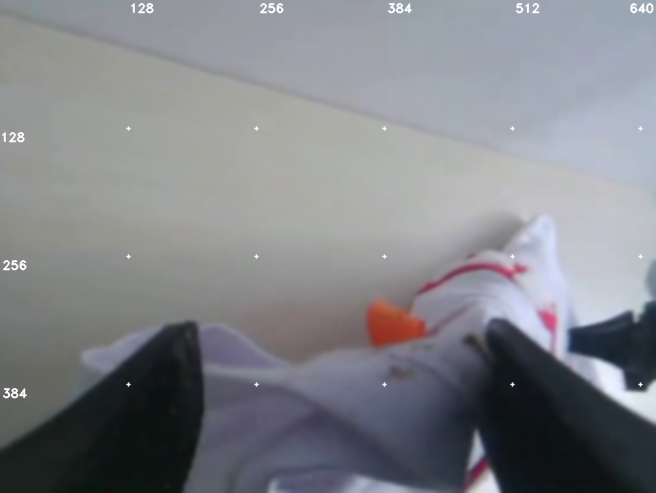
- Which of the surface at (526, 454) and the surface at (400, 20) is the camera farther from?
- Looks like the surface at (400, 20).
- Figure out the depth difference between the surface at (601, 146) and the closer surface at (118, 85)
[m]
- 0.355 metres farther.
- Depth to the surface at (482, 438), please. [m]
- Its depth is about 0.116 metres.
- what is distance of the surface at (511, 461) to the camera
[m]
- The surface at (511, 461) sits about 0.101 metres away.
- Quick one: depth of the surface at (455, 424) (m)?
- It's 0.110 metres away.
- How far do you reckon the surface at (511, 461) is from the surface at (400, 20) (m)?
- Around 0.379 metres, point to point.
